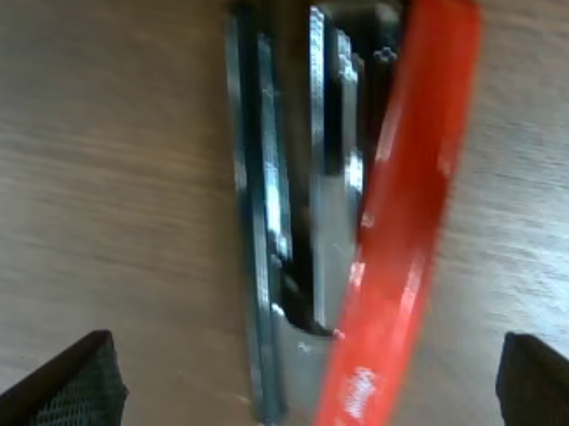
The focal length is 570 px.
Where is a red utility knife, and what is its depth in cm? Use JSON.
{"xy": [429, 102], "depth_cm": 9.0}
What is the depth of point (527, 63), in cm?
10.6
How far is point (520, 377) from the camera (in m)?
0.086
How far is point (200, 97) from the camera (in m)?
0.115
